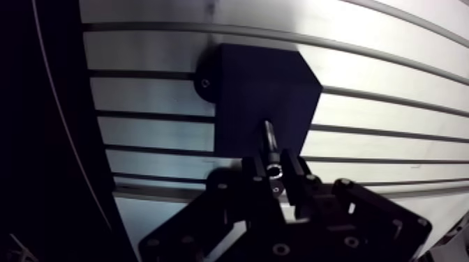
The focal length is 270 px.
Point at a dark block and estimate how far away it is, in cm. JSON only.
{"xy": [264, 82], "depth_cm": 18.2}
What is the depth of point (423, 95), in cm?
26.4
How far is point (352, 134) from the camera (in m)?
0.302
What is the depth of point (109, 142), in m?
0.302
